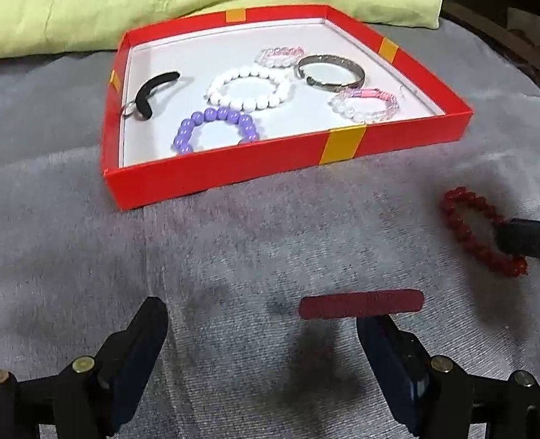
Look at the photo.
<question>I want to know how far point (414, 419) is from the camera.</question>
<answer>About 6.3 cm.</answer>
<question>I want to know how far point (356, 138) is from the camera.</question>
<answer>About 18.2 cm.</answer>
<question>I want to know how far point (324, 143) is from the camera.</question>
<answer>About 17.7 cm.</answer>
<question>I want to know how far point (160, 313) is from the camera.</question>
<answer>About 10.4 cm.</answer>
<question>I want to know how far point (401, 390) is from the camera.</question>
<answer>About 7.2 cm.</answer>
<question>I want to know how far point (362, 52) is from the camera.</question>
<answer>About 30.7 cm.</answer>
